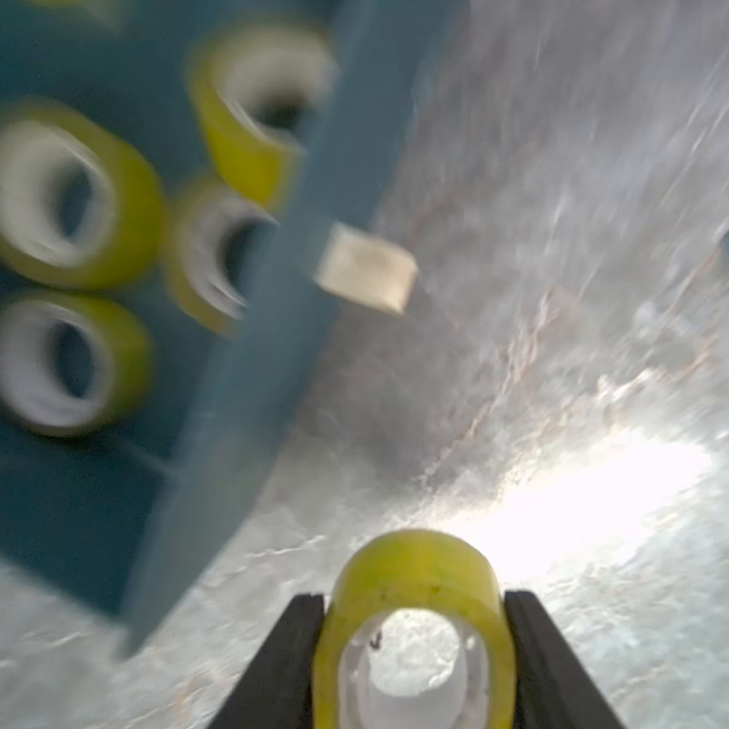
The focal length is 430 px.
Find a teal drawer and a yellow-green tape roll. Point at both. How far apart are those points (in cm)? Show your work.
Teal drawer: at (117, 510), depth ≈ 12.6 cm
Yellow-green tape roll: at (41, 143), depth ≈ 13.0 cm
Difference in the image plane ≈ 10.7 cm
Depth difference = 13.0 − 12.6 = 0.4 cm
Straight-line distance = √(difference in the image plane² + depth difference²) = √(10.7² + 0.4²) = 10.7 cm
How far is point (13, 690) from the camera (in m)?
0.172
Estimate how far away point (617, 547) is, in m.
0.146
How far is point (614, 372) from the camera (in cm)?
13.9
